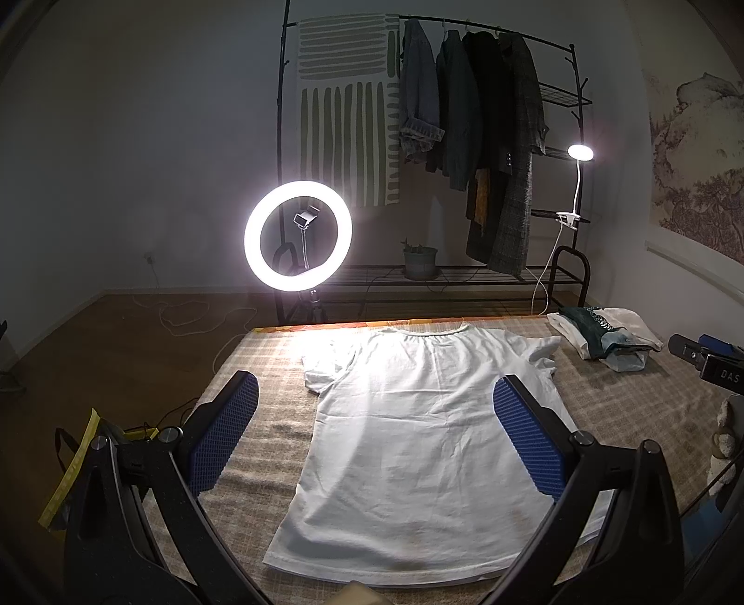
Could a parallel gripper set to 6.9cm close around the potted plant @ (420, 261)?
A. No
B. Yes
A
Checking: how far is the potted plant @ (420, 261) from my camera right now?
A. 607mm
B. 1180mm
B
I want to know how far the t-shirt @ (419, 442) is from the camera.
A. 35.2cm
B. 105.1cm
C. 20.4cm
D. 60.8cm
A
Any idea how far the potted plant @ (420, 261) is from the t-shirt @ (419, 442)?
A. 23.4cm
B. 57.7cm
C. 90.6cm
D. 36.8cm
C
